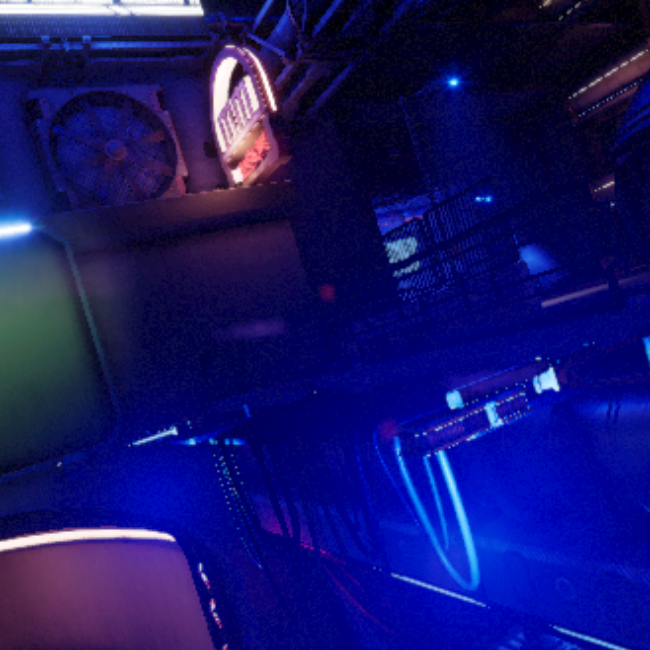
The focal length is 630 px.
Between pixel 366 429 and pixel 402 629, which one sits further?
pixel 402 629

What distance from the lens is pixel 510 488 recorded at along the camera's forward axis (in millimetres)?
7932

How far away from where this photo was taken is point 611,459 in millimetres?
6332

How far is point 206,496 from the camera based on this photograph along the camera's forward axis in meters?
17.1

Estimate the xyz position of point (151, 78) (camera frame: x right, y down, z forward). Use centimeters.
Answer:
(-571, -818, 2176)

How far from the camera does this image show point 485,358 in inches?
282

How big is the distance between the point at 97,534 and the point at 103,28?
24.1 m

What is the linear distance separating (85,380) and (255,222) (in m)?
6.75

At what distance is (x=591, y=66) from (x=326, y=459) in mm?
27564

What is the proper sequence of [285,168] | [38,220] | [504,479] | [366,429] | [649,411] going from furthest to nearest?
[285,168] > [38,220] > [504,479] > [649,411] > [366,429]

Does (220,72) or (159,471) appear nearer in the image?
(159,471)

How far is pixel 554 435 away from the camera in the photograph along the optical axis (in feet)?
23.1

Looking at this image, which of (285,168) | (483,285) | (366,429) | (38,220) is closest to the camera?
(366,429)

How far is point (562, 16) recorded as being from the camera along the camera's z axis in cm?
3096

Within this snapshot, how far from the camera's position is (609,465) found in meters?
6.37

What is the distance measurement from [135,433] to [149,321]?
9.91ft

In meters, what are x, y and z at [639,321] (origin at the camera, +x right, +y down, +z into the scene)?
(2.73, -0.03, 5.35)

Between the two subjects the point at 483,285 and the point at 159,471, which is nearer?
the point at 483,285

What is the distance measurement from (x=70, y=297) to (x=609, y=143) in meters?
26.8

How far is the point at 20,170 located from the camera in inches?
767

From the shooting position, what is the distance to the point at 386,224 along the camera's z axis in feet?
152

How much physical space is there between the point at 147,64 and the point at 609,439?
63.7ft

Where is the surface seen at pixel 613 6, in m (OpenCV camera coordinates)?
(13.50, -14.72, 29.43)
